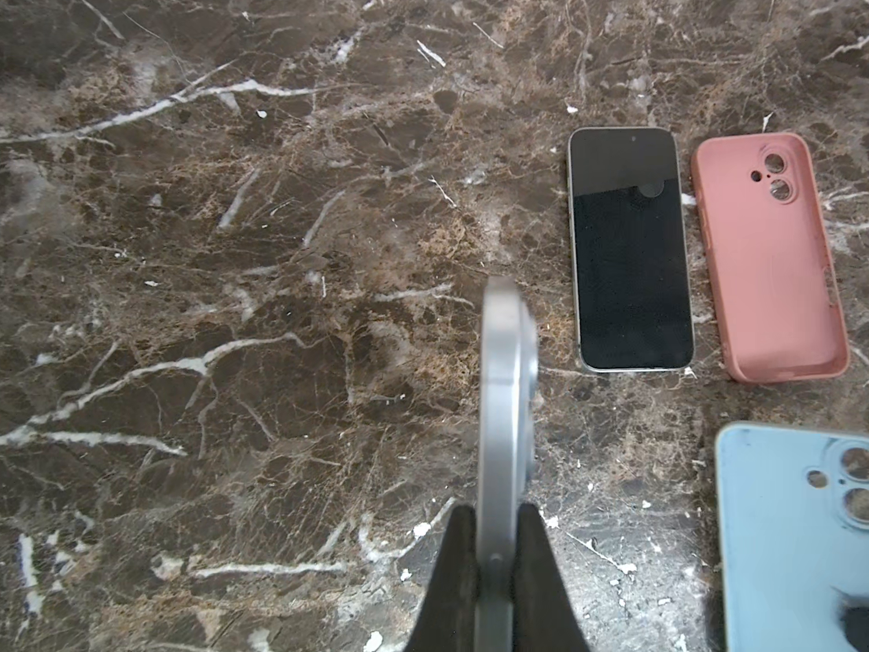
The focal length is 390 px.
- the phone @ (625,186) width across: 72 millimetres
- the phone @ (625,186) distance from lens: 248 millimetres
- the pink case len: 151 millimetres
